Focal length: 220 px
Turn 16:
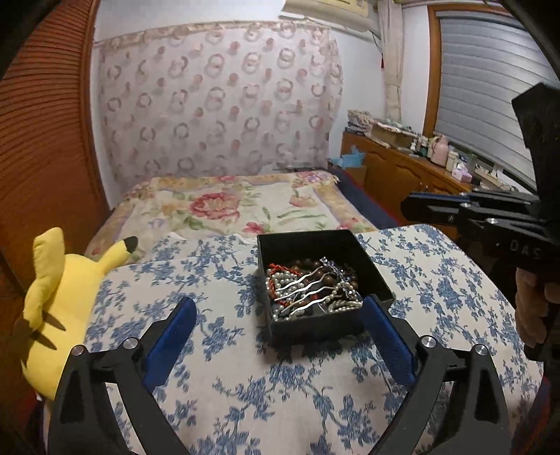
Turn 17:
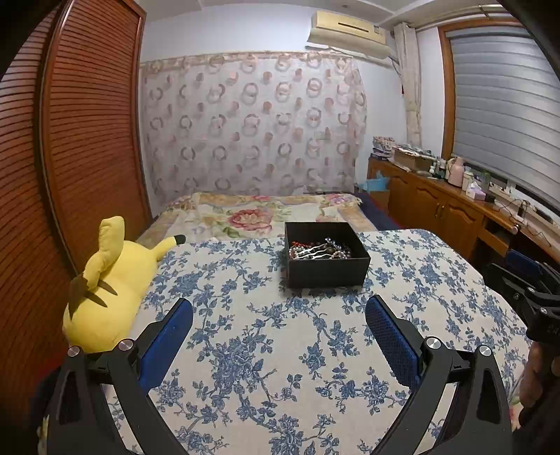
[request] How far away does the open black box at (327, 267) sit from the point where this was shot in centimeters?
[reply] 31.5 centimetres.
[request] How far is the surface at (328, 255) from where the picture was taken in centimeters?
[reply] 36.9 centimetres.
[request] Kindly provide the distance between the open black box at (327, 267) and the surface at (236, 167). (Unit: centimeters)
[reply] 195.6 centimetres.
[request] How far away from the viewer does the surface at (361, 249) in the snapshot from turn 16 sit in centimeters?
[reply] 25.8 centimetres.
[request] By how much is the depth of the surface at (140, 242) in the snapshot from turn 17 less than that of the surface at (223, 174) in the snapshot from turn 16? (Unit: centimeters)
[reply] 107.1 centimetres.
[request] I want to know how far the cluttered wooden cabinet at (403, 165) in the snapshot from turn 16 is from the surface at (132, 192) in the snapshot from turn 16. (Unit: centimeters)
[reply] 185.2 centimetres.
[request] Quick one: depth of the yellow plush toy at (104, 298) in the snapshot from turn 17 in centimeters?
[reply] 39.0 centimetres.
